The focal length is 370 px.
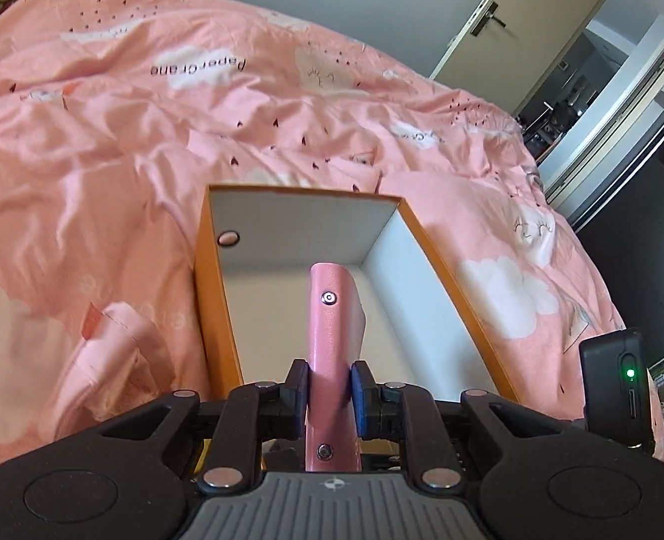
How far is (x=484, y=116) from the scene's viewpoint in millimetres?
1144

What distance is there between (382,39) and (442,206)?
1.661 meters

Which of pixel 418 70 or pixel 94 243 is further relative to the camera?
pixel 418 70

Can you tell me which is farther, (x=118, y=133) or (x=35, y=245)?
(x=118, y=133)

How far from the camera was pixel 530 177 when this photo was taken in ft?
3.283

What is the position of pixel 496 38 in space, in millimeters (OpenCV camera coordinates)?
(936, -1339, 1675)

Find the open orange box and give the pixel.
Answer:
[213,305]

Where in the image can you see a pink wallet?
[332,326]

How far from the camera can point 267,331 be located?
373mm

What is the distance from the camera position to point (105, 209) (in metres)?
0.299

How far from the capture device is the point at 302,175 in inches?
19.75

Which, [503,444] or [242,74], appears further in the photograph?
[242,74]

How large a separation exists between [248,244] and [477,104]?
3.734 ft

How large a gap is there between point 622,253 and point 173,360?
207.3 cm

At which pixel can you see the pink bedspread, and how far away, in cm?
(83,146), 31.8 cm

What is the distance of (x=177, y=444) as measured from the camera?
0.227 feet

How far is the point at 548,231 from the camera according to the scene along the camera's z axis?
0.680 metres

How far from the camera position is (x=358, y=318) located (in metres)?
0.160

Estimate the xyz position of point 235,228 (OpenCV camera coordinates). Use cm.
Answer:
(-9.4, -4.1, 35.3)

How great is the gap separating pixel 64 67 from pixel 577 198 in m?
2.267
